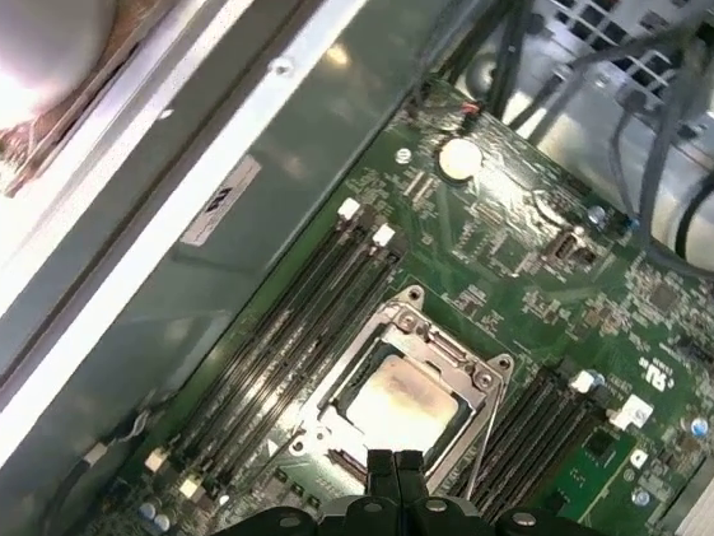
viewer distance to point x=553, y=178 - 0.25 m.
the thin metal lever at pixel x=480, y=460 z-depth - 0.24 m.
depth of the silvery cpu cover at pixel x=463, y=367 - 0.24 m.
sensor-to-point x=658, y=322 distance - 0.25 m.
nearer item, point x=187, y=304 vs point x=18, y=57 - Point x=187, y=304.
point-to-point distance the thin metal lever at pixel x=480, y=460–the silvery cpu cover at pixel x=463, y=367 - 0.05 m.
